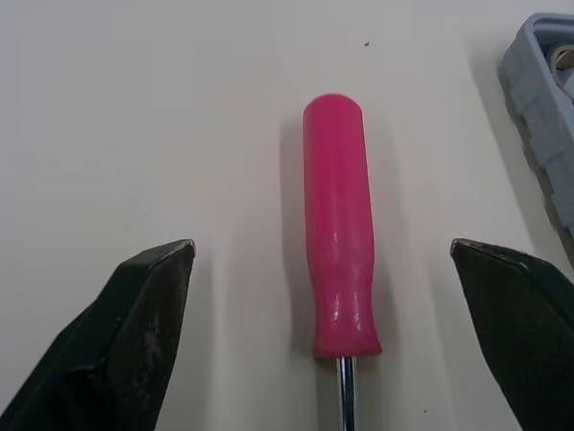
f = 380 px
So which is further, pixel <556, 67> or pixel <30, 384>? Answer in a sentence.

Pixel <556, 67> is deeper.

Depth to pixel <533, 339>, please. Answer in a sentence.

Its depth is about 6.8 cm.

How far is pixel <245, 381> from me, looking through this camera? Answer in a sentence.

I'd estimate 10.7 cm.

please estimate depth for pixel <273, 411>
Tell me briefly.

About 10.5 cm from the camera.

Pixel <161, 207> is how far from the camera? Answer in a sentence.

I'd estimate 12.2 cm.

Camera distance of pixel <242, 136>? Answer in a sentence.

It's roughly 13.8 cm from the lens.

